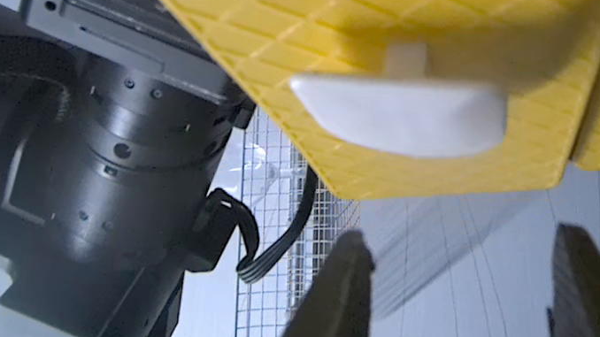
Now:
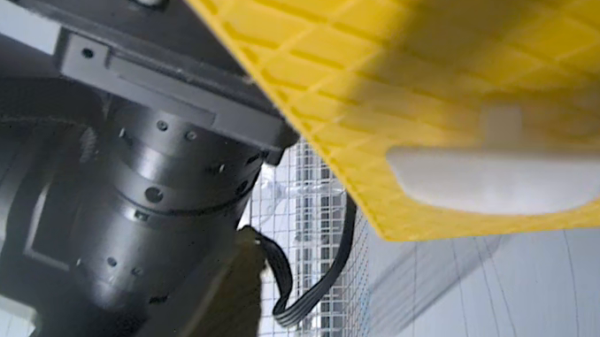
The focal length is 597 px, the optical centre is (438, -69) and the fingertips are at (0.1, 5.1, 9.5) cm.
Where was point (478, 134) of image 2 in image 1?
[383, 70]
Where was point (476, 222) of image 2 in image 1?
[406, 170]
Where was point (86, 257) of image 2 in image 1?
[60, 212]
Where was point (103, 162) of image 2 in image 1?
[76, 120]
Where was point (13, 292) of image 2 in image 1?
out of view
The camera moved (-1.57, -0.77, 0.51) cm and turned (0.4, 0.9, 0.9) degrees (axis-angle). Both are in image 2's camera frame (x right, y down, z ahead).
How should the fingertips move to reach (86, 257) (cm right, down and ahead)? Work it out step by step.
Match in image 1: (60, 212)
Lens distortion: small
Corrected for the turn = (60, 212) rotated by (-0.4, -0.9, -0.9) degrees = (50, 226)
Shift in x = 50 - 86 = -36 px
Pixels from centre = 50 - 438 = -388 px
Depth = (focal length * move right - pixels from centre * move ahead) / shift = (597 * (-1.57) - (-388) * 0.51) / (-36) = (-937.29 - (-197.88)) / (-36) = -739.41 / (-36) = 20.5 cm
Right of the camera: about -12.2 cm
Down from the camera: about 10.5 cm
Offset = (right, down, depth) - fingertips = (-12.2, 10.5, 20.5) - (0.1, 5.1, 9.5) = (-12.3, 5.4, 11.0) cm
Would the fingertips close on that exact spot? no
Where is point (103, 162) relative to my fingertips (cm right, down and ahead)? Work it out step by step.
Match in image 1: (76, 120)
Lens distortion: small
Corrected for the turn = (76, 120) rotated by (-0.4, -0.9, -0.9) degrees = (65, 132)
Shift in x = 65 - 103 = -38 px
Pixels from centre = 65 - 438 = -373 px
Depth = (focal length * move right - pixels from centre * move ahead) / shift = (597 * (-1.57) - (-373) * 0.51) / (-38) = (-937.29 - (-190.23)) / (-38) = -747.06 / (-38) = 19.7 cm
Right of the camera: about -11.1 cm
Down from the camera: about 7.1 cm
Offset = (right, down, depth) - fingertips = (-11.1, 7.1, 19.7) - (0.1, 5.1, 9.5) = (-11.2, 2.0, 10.2) cm
Would the fingertips close on that exact spot? no
